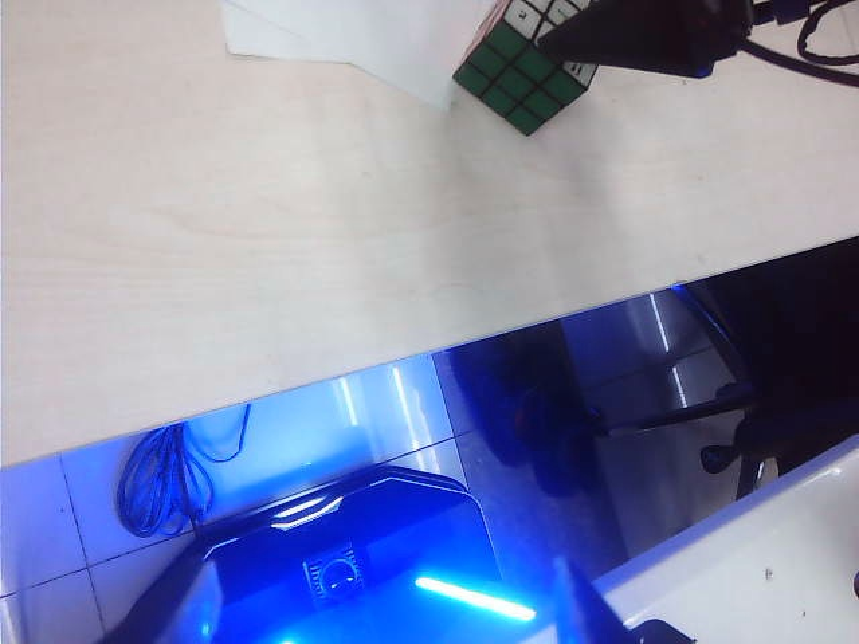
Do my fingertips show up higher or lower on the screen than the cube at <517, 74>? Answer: Lower.
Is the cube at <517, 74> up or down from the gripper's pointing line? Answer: Up.
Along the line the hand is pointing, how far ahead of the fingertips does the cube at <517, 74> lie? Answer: Roughly 285 mm.
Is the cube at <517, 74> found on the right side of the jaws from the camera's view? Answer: Yes.
